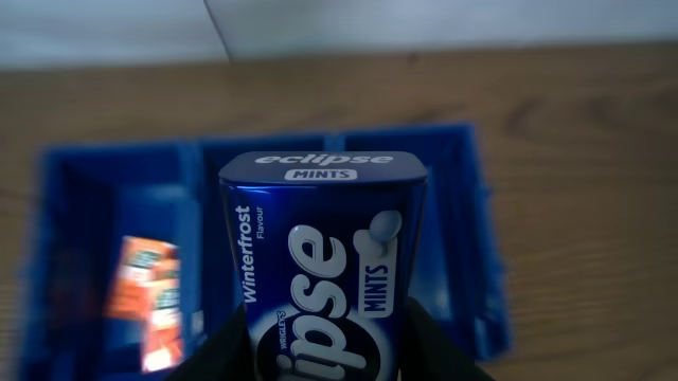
Say how much deeper the surface at (663, 201) sits than the mint tin at (322, 243). -> approx. 10.4 inches
how far away is the surface at (275, 252) from the mint tin at (322, 243) -> approx. 0.4 inches
How far do you reckon the surface at (663, 201) is from the surface at (578, 363)? -> approx. 6.9 inches
So how far away from us is the surface at (559, 61) in this picture? -> approx. 14.3 inches
Which sits further from the lens, the surface at (396, 165) or the surface at (578, 363)? -> the surface at (578, 363)
Of the two, the surface at (622, 144) and the surface at (356, 366), which is closest to the camera? -> the surface at (356, 366)
